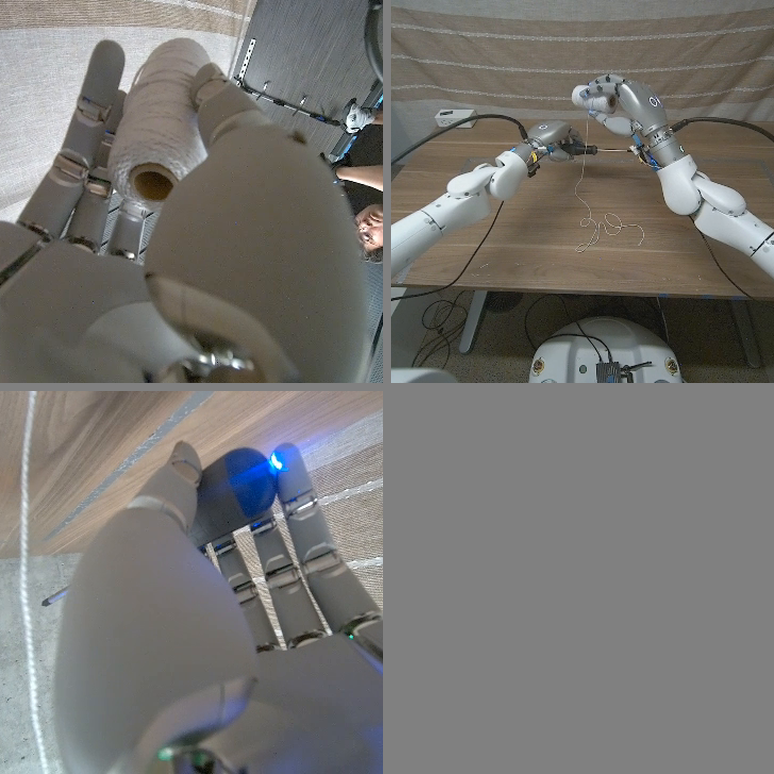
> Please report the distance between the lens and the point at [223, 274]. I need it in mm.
53
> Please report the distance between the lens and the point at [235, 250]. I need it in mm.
55
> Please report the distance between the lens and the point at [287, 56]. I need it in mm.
1894
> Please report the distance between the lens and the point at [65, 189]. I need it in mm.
95
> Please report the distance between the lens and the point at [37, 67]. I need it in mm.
400
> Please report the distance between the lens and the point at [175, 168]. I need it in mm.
106
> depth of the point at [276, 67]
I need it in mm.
1969
